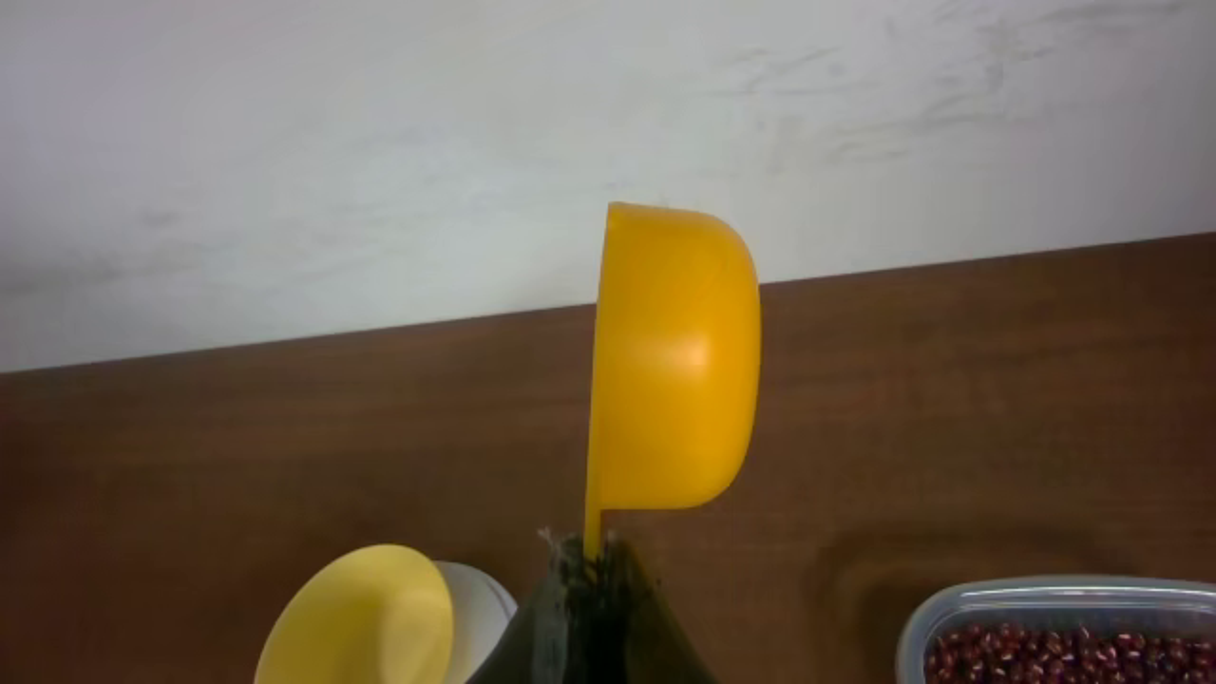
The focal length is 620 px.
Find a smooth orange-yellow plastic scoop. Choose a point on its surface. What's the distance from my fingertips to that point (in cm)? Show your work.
Where the fingertips would meet: pixel (601, 567), depth ≈ 9.5 cm
Smooth orange-yellow plastic scoop: pixel (677, 314), depth ≈ 9.9 cm
Forward = object depth − fingertip depth = 9.9 − 9.5 = 0.4 cm
Right of the fingertips ≈ 1.2 cm
Down from the fingertips ≈ -3.9 cm
Total distance = √(forward² + right² + down²) = √(0.4² + 1.2² + (-3.9)²) = 4.1 cm
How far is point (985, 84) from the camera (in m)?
0.40
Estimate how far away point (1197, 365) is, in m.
0.40
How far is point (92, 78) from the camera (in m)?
0.47
